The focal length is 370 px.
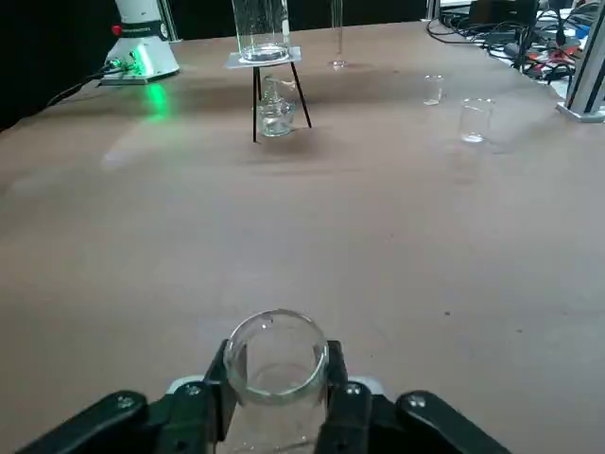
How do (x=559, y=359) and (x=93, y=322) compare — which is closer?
(x=559, y=359)

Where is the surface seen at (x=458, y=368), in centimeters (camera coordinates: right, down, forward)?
(11.7, 10.5, 27.4)

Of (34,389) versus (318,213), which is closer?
(34,389)

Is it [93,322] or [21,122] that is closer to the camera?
[93,322]

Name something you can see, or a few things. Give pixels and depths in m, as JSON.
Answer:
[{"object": "tabletop", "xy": [284, 228], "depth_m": 0.436}, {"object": "stand", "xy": [290, 56], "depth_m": 0.595}]

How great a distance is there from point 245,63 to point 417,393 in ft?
1.878

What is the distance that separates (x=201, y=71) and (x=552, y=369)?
3.824ft

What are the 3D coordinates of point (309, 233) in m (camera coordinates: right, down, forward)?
(0.007, 0.005, 0.423)

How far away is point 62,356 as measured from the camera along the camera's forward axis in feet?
1.018

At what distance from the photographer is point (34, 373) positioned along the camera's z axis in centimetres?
29.9

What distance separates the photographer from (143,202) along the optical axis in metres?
0.508

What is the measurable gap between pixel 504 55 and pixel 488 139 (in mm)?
609

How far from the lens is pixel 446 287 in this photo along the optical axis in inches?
13.42

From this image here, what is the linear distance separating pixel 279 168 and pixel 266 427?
0.459 meters

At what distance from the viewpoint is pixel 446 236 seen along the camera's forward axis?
1.311 feet

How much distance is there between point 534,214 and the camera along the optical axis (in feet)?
1.378

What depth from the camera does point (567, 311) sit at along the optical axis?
0.308m

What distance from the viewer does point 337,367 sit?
0.407ft
